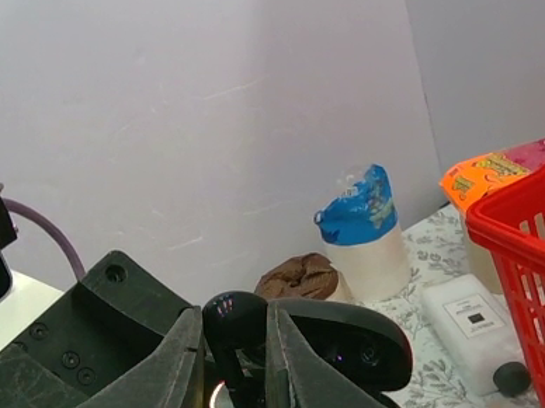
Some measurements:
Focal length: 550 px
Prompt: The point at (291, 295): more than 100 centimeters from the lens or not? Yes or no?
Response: no

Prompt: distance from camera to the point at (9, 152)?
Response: 70 centimeters

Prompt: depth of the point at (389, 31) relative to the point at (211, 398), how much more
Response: 76 centimeters

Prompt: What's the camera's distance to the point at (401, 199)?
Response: 101 centimeters

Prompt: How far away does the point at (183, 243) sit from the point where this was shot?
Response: 83 centimeters

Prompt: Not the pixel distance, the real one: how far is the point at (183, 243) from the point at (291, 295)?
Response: 23 centimeters

